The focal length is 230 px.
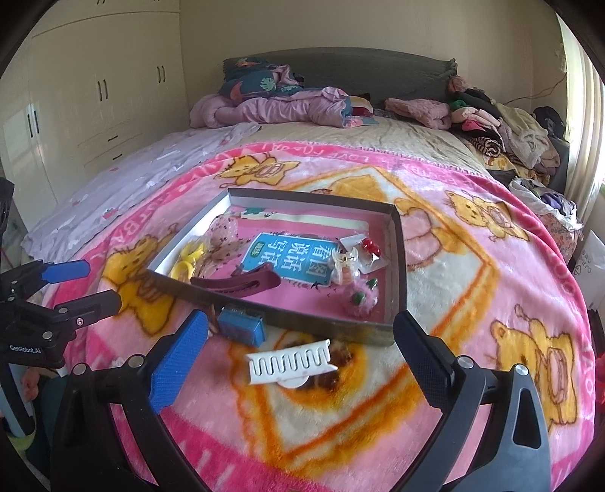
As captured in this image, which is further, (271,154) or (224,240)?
(271,154)

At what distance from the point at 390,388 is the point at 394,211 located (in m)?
0.261

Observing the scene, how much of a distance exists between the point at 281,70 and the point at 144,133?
1648 millimetres

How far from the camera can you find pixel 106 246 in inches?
14.34

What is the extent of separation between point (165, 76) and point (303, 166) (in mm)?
2617

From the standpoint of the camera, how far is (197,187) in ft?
1.703

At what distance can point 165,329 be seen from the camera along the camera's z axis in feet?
0.755

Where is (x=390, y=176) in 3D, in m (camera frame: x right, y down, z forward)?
(0.227, -0.183, 0.536)

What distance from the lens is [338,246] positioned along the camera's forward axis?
0.326 meters

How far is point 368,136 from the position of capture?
931 millimetres

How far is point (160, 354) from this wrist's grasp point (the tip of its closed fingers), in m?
0.081

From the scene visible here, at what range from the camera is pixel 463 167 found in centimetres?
65.9

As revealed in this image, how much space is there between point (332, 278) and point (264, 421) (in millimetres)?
174

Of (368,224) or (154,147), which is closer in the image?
(368,224)

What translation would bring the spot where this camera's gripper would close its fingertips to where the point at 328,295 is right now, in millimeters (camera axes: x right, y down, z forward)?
(31, 17, 134)

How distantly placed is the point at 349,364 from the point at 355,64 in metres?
2.092

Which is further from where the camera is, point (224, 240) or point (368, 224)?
point (368, 224)

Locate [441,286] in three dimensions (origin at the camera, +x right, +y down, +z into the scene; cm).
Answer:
(18.3, 4.9, 25.8)

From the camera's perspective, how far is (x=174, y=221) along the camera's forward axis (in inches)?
15.58

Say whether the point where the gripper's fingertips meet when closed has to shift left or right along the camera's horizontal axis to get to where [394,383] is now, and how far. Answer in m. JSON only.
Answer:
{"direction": "right", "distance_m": 0.086}

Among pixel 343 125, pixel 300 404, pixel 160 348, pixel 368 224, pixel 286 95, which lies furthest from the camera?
pixel 286 95

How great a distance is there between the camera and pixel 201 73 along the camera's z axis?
197.1 centimetres

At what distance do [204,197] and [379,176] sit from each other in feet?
1.353

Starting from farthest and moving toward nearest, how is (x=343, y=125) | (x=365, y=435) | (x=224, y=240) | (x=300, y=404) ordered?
(x=343, y=125) > (x=224, y=240) > (x=300, y=404) > (x=365, y=435)

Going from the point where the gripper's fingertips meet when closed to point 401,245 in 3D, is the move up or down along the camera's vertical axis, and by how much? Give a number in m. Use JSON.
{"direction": "up", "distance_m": 0.041}

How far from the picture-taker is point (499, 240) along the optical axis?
0.325 metres

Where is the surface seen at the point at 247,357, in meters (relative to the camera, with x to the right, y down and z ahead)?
(-0.043, 0.090, 0.174)
